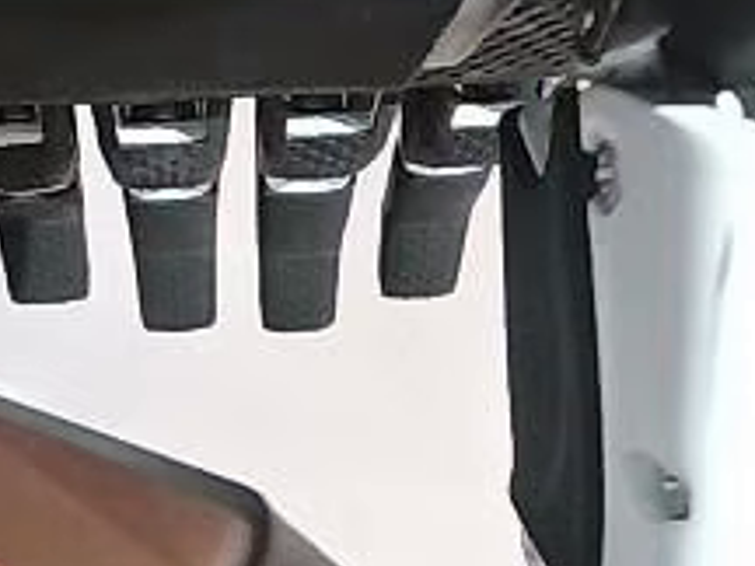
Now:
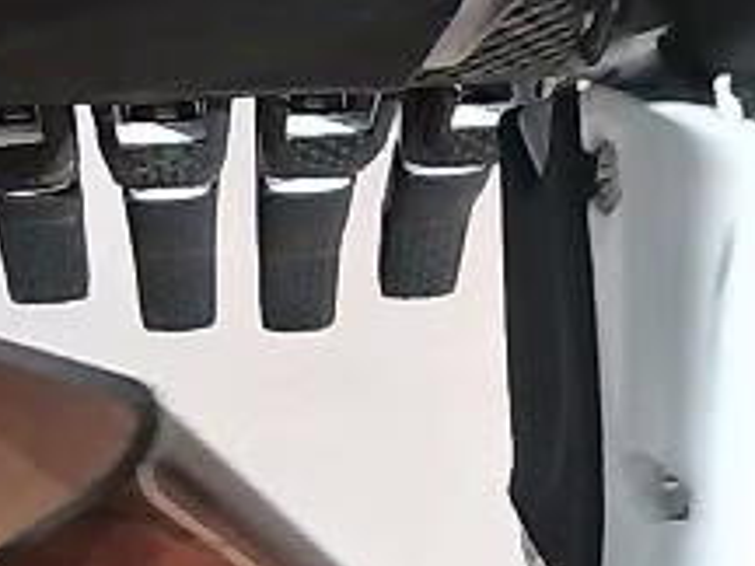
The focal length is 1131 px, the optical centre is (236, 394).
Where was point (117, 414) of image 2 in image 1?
[232, 522]
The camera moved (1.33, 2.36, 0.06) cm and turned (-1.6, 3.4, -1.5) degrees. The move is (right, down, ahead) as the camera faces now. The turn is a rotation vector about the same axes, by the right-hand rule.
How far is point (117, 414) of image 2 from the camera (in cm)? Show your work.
Same point in image 1: (232, 522)
Lens distortion: small
With the camera's turn undone = (232, 522) rotated by (1.6, -3.4, 1.5) degrees = (162, 489)
Shift in y = 489 - 414 = 75 px
Pixels from centre = 489 - 394 = 95 px
Depth = (focal length * move down - pixels from centre * move ahead) / shift = (1131 * 2.36 - 95 * 0.06) / 75 = (2669.16 - 5.7) / 75 = 2663.46 / 75 = 35.5 cm
